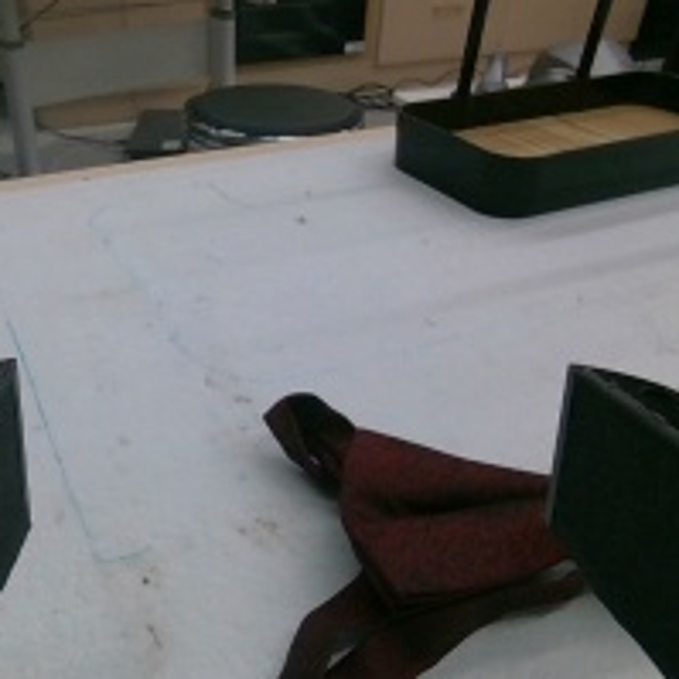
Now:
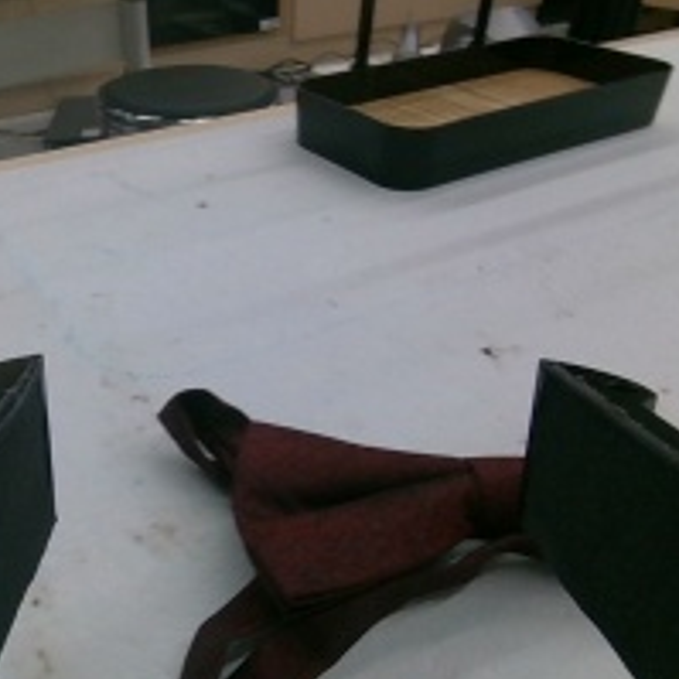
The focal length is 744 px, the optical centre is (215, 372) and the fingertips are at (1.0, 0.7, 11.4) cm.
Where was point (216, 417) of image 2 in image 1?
[322, 422]
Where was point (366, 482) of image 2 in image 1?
[473, 494]
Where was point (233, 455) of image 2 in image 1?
[338, 459]
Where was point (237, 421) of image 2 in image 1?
[342, 427]
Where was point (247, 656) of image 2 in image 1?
[352, 648]
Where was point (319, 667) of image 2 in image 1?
[419, 666]
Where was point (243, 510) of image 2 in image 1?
[352, 510]
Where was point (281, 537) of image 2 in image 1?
[390, 538]
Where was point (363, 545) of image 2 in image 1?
[471, 553]
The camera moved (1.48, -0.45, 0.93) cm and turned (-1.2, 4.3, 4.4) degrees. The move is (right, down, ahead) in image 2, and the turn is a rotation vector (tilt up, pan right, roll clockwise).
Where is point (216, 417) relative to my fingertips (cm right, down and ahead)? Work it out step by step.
Same point in image 1: (322, 422)
Lens distortion: small
Without the rotation = (322, 422) rotated by (1.2, -4.3, -4.4) degrees = (268, 400)
Parallax in x = 268 - 216 = 52 px
Pixels from centre = 268 - 215 = 53 px
Depth = (focal length * move right - pixels from centre * move ahead) / parallax = (744 * 1.48 - 53 * 0.93) / 52 = (1101.12 - 49.29) / 52 = 1051.83 / 52 = 20.2 cm
Right of the camera = (x - centre x) * depth / focal length = (216 - 215) * 20.2 / 744 = 0.0 cm
Down from the camera = (y - centre y) * depth / focal length = (417 - 372) * 20.2 / 744 = 1.2 cm
Offset = (right, down, depth) - fingertips = (0.0, 1.2, 20.2) - (1.0, 0.7, 11.4) = (-1.0, 0.5, 8.8) cm
Between the fingers? no
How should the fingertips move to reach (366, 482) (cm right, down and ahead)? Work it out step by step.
Same point in image 1: (473, 494)
Lens distortion: small
Without the rotation = (473, 494) rotated by (1.2, -4.3, -4.4) degrees = (419, 458)
Parallax in x = 419 - 366 = 53 px
Pixels from centre = 419 - 215 = 204 px
Depth = (focal length * move right - pixels from centre * move ahead) / parallax = (744 * 1.48 - 204 * 0.93) / 53 = (1101.12 - 189.72) / 53 = 911.4 / 53 = 17.2 cm
Right of the camera = (x - centre x) * depth / focal length = (366 - 215) * 17.2 / 744 = 3.5 cm
Down from the camera = (y - centre y) * depth / focal length = (482 - 372) * 17.2 / 744 = 2.5 cm
Offset = (right, down, depth) - fingertips = (3.5, 2.5, 17.2) - (1.0, 0.7, 11.4) = (2.5, 1.8, 5.8) cm
Between the fingers? no
